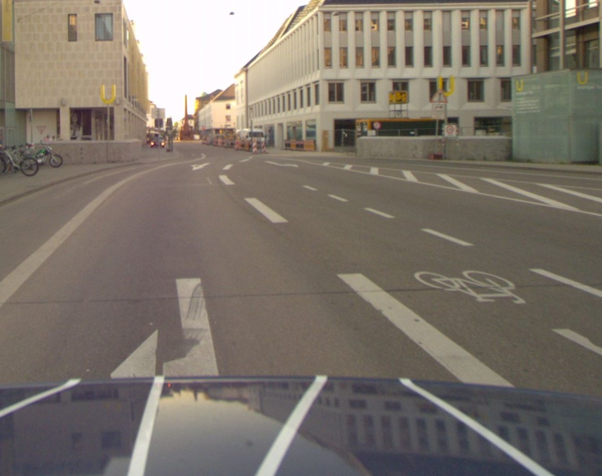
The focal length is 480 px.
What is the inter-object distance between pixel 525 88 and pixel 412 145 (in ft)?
18.1

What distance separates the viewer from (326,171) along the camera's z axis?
18.6 metres

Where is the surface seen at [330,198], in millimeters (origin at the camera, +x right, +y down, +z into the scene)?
(559, -917, 11770)

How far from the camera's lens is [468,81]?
47634mm

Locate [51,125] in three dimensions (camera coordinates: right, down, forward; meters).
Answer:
(-23.63, -10.10, 40.83)

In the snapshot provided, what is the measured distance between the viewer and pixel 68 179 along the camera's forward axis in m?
15.4

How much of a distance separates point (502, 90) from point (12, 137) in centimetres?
4429

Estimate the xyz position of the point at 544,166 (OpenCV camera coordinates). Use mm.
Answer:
(9580, -3229, 23475)

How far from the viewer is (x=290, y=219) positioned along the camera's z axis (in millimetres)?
9078

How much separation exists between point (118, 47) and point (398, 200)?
35.6 m

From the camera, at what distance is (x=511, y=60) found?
48.1 metres

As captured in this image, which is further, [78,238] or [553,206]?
[553,206]

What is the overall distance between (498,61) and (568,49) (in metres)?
11.8

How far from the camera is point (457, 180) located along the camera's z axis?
1634cm

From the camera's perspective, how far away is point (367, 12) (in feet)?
144

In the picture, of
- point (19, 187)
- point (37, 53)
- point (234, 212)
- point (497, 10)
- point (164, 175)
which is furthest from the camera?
point (497, 10)

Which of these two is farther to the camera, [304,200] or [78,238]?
[304,200]

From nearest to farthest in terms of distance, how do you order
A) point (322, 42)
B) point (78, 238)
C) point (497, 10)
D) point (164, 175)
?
point (78, 238) → point (164, 175) → point (322, 42) → point (497, 10)

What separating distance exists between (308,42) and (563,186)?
3594 centimetres

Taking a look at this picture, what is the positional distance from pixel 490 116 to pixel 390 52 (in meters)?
10.6

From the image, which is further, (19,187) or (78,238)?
(19,187)

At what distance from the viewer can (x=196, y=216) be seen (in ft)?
30.1

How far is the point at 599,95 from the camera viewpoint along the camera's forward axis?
23950mm
